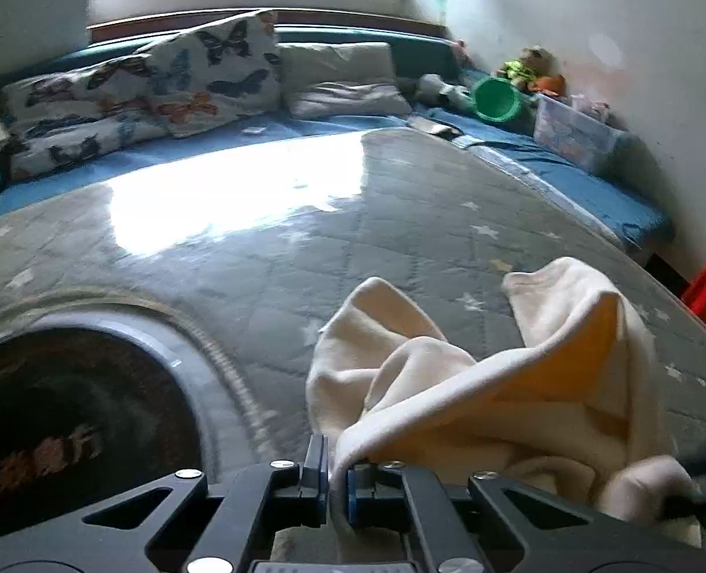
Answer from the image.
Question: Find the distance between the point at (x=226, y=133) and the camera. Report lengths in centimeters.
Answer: Roughly 151 cm.

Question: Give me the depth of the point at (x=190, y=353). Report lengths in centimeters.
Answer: Roughly 27 cm.

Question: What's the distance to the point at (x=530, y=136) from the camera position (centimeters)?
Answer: Roughly 196 cm.

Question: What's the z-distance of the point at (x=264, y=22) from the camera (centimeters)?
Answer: Roughly 159 cm.

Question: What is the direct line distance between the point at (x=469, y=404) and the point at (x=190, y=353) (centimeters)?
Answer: Roughly 19 cm.

